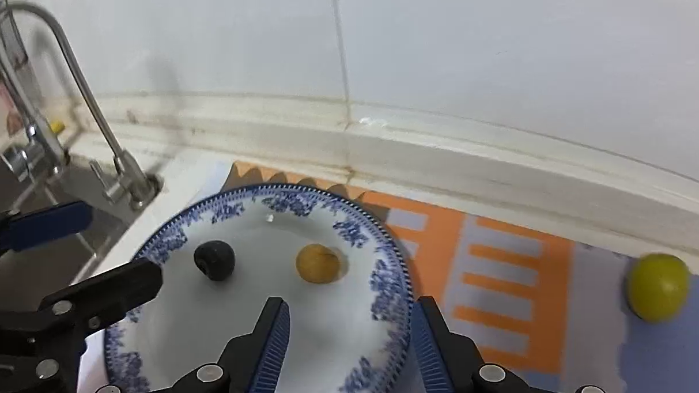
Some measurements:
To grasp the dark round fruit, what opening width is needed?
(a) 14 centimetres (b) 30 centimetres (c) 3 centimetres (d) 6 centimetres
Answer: c
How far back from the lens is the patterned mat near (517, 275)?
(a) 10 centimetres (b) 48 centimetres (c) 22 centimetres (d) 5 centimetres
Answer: c
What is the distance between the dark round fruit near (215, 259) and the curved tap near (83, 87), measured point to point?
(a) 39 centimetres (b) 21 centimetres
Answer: b
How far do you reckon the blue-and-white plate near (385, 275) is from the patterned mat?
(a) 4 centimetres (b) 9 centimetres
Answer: b
